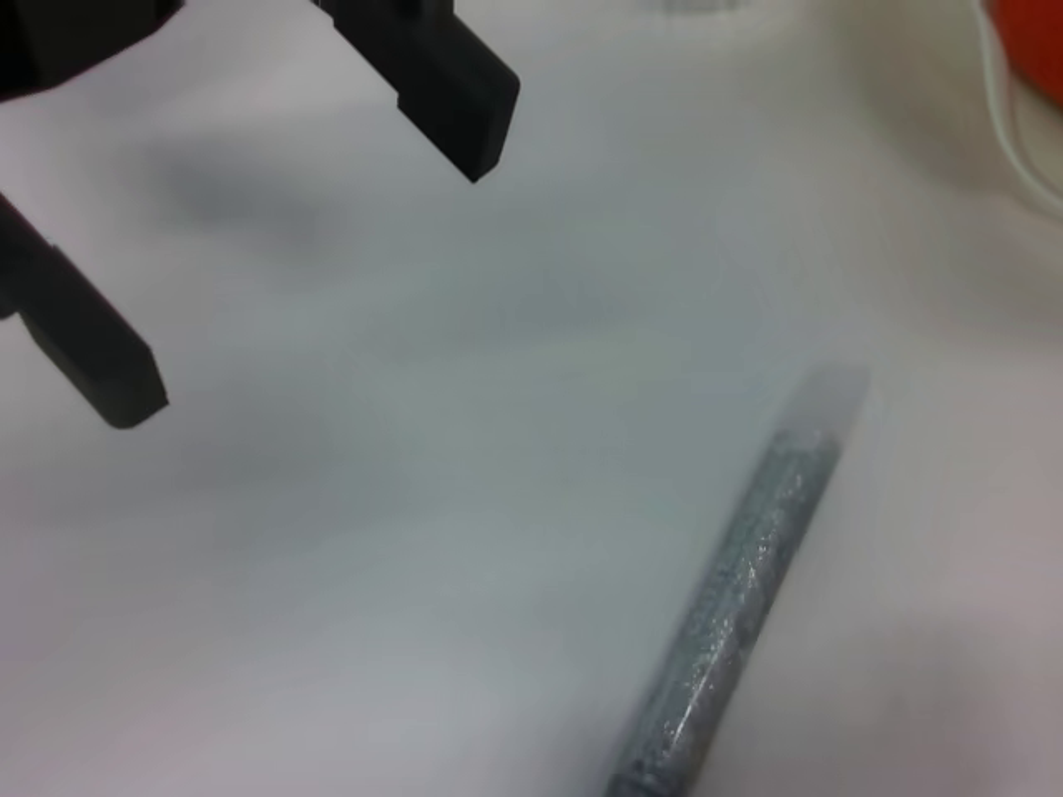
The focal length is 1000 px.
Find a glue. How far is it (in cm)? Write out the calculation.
Pixel: (741, 598)
Edges: (706, 570), (774, 600)
Size in pixels = √((774 - 706)² + (600 - 570)²) = 74 px
True size ≈ 1.5 cm
Distance = focal length × true size / size in pixels = 1000 × 1.5 / 74 = 20.3 cm
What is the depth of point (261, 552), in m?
0.210
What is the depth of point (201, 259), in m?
0.235
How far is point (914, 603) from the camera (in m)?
0.210
